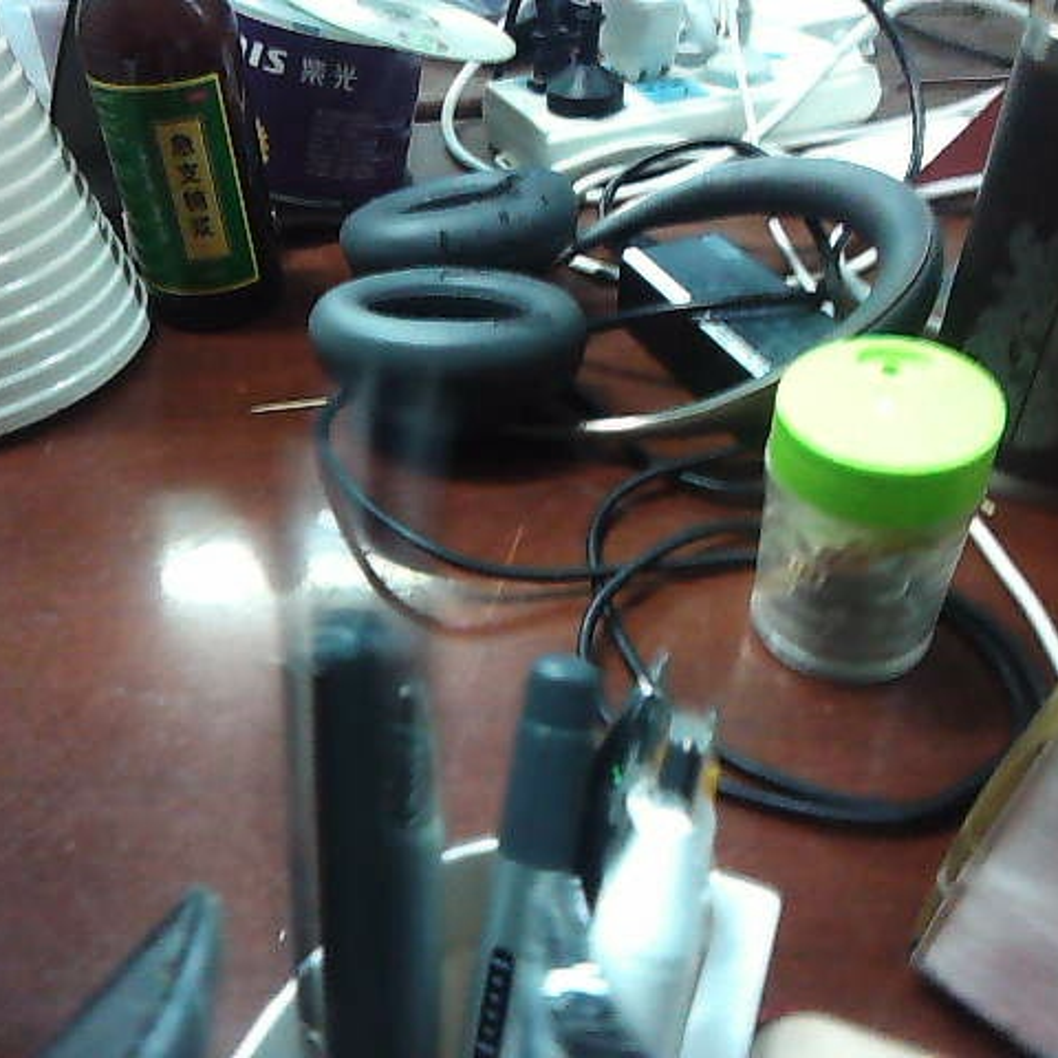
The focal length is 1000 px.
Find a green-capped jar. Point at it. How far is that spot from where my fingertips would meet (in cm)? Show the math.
Where the fingertips would meet: pixel (364, 916), depth ~ 9.6 cm
Green-capped jar: pixel (889, 424), depth ~ 23.0 cm
Ahead = object depth - fingertip depth = 23.0 - 9.6 = 13.4 cm
Right of the fingertips ~ 10.8 cm
Down from the fingertips ~ -6.0 cm
Total distance = sqrt(ahead**2 + right**2 + down**2) = sqrt(13.4**2 + 10.8**2 + (-6.0)**2) = 18.2 cm
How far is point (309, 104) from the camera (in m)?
0.468
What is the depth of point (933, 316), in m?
0.347
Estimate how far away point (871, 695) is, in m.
0.270
